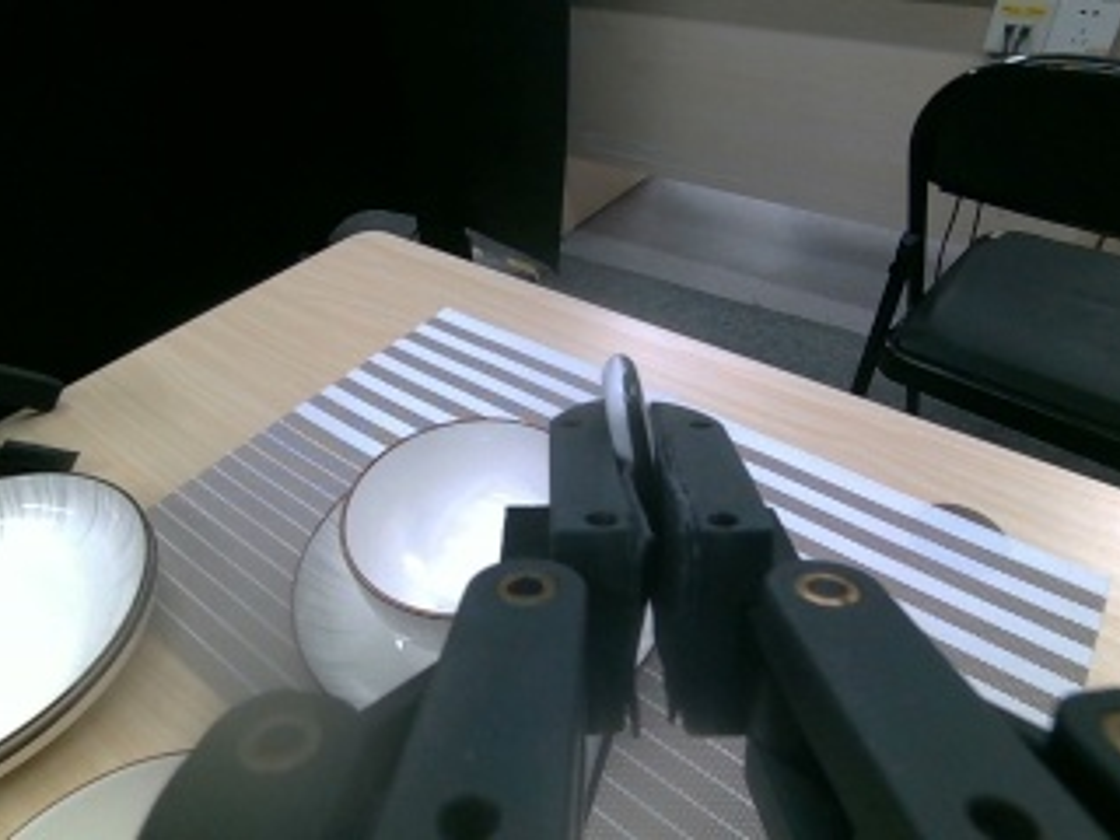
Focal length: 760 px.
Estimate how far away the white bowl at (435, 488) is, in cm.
35.7
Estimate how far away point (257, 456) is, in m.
0.474
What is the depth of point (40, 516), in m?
0.410
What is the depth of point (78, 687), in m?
0.311
